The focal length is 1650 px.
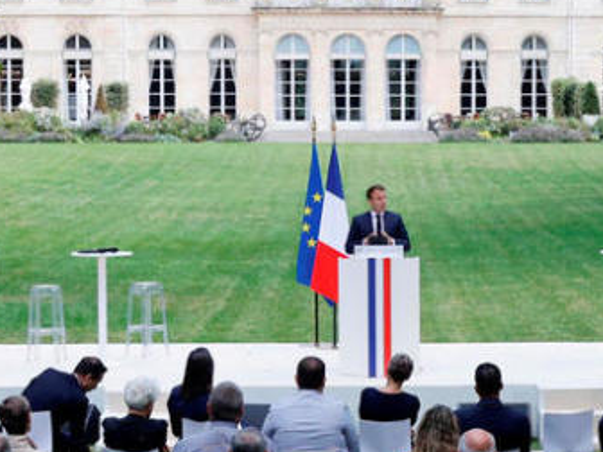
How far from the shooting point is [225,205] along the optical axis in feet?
97.0

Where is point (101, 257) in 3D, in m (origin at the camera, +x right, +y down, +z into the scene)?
(-1.62, 0.25, 13.41)

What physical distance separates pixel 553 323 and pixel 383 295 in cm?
490

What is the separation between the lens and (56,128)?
45366 millimetres

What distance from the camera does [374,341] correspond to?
12.6 metres

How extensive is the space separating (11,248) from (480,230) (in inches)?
288

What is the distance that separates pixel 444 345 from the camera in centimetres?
1519

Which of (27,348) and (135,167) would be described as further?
(135,167)

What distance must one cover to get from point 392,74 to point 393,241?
137 ft

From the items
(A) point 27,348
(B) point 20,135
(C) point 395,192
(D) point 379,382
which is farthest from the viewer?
(B) point 20,135

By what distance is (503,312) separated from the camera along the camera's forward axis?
17.9 meters

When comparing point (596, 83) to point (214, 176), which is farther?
point (596, 83)

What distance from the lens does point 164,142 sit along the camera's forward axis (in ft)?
147

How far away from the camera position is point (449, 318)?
1760cm

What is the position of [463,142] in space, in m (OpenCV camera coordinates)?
(4.46, -2.29, 45.10)

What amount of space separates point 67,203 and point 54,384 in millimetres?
20376

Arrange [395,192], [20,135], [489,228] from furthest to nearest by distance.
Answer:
[20,135]
[395,192]
[489,228]

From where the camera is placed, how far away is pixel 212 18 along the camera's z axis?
5512 centimetres

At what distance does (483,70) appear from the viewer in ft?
182

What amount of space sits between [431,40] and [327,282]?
42265 mm

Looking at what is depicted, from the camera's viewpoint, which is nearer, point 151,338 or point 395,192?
point 151,338

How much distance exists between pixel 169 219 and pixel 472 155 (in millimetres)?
14016

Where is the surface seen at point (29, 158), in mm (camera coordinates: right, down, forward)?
(-6083, -1509, 37155)
